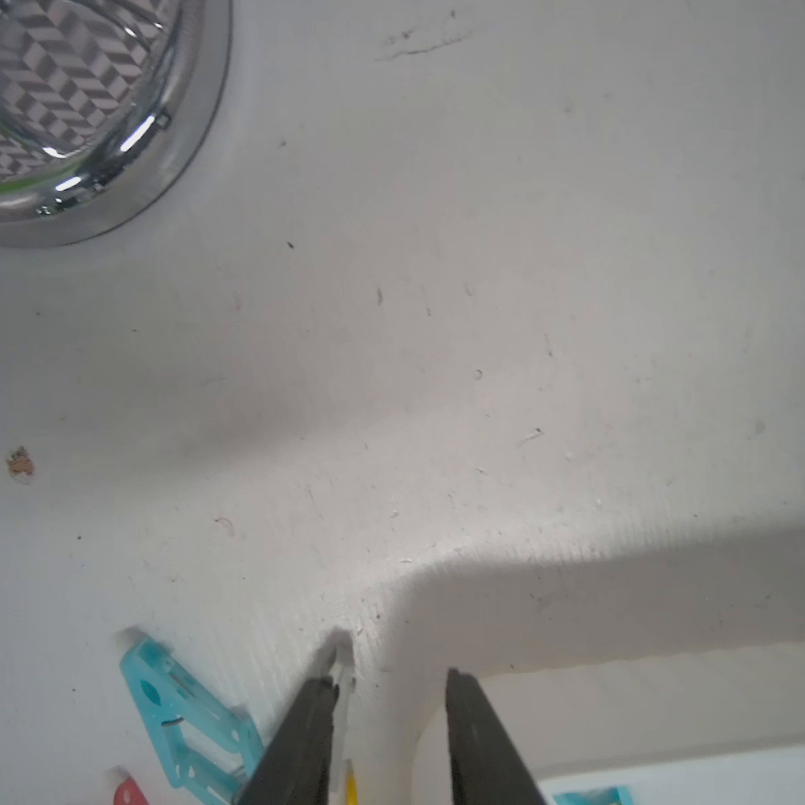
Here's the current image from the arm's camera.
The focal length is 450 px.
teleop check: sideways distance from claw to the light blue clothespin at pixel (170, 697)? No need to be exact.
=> 7 centimetres to the left
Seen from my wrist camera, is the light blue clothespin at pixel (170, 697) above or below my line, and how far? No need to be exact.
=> 8 centimetres down
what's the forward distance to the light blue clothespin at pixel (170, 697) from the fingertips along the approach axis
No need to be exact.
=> roughly 5 centimetres
